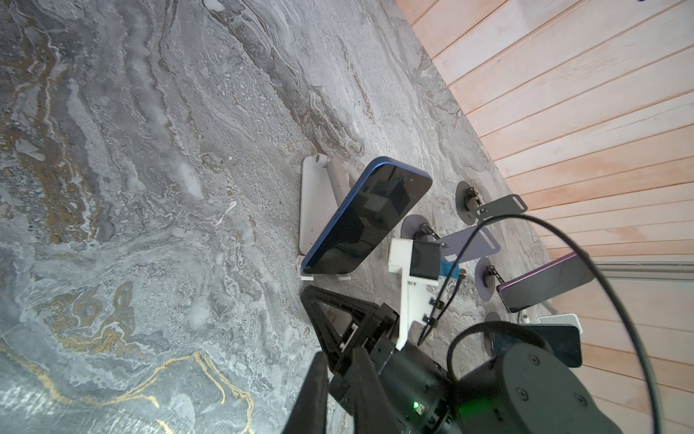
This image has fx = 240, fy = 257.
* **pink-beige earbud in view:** N
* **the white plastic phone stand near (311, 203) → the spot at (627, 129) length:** 62.4 cm
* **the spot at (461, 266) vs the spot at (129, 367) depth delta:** 28.2 cm
